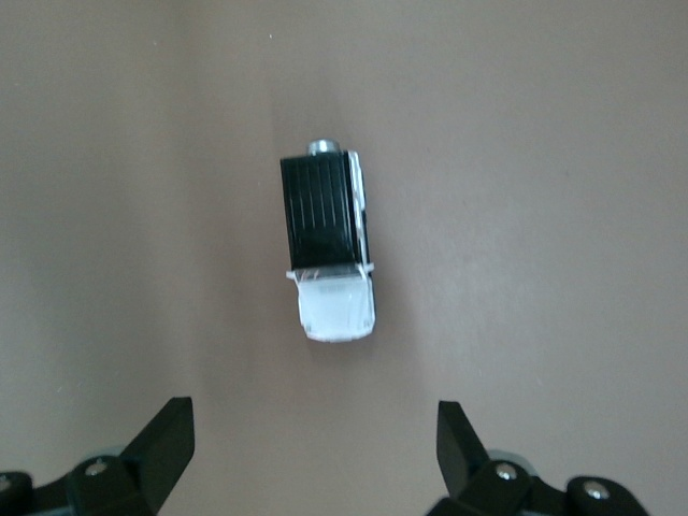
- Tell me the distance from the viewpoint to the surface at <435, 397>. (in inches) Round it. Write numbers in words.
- twelve inches
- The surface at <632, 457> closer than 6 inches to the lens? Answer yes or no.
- no
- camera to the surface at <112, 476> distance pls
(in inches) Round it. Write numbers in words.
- four inches
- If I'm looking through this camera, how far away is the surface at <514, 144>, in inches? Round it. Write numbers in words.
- eleven inches
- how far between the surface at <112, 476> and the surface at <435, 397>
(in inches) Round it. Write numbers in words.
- nine inches
